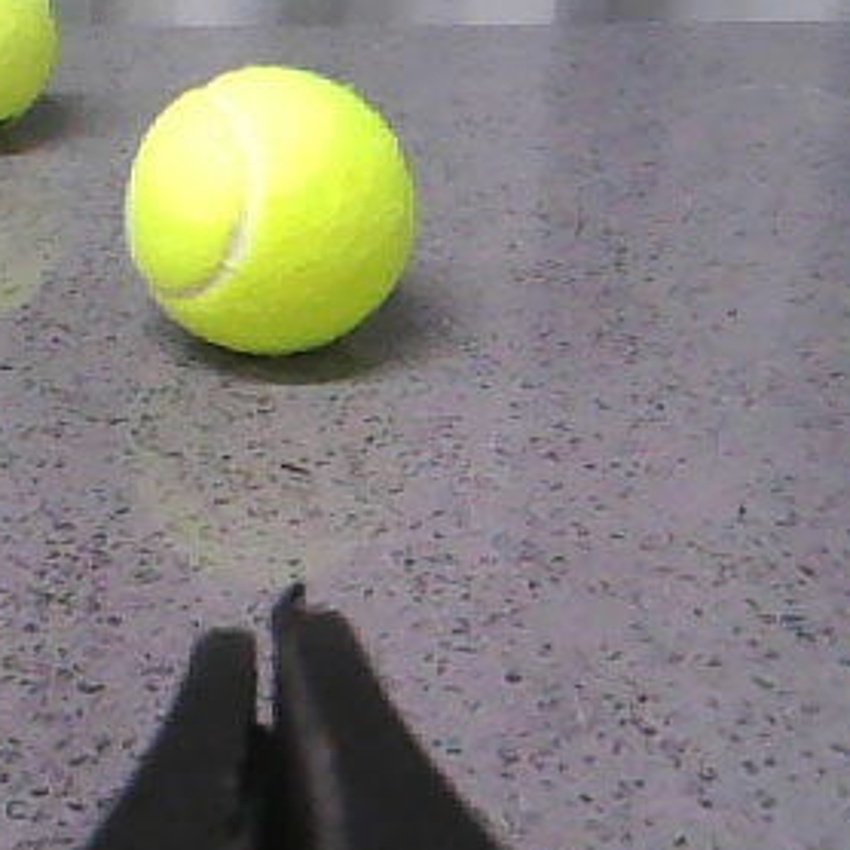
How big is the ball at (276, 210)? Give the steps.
Physical size ≈ 6.5 cm
Endpoints: (126, 210), (414, 210)
Size in pixels = 414 - 126 = 288 px
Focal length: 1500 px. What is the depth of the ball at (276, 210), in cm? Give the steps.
Distance from the camera = focal length · physical size / size in pixels = 1500 · 6.5 / 288 = 33.9 cm
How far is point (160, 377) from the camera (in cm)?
34.0
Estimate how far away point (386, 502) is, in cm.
29.4
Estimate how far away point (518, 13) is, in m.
0.65
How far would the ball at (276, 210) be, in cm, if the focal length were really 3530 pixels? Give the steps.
Distance from the camera = focal length · physical size / size in pixels = 3530 · 6.5 / 288 = 79.7 cm
